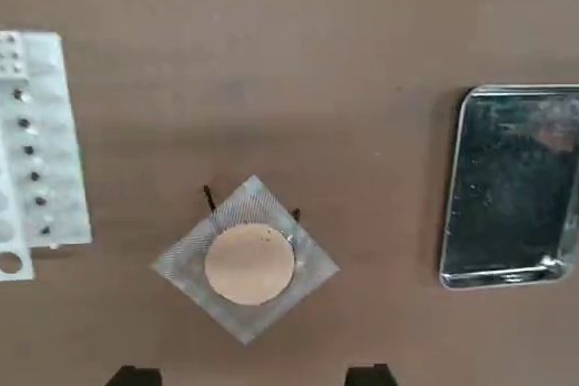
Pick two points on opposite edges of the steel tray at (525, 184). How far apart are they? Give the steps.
Physical span ~ 26.8 cm
Edges: (512, 285), (540, 84)
Span in the image = sqrt((540 - 512)**2 + (285 - 84)**2) = 203 px
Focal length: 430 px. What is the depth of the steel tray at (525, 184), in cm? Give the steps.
Depth = focal length * physical span / span in the image = 430 * 26.8 / 203 = 56.8 cm
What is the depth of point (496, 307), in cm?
62.7
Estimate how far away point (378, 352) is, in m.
0.621
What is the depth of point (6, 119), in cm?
43.0
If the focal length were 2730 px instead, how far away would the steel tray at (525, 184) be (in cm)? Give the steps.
Depth = focal length * physical span / span in the image = 2730 * 26.8 / 203 = 360.4 cm
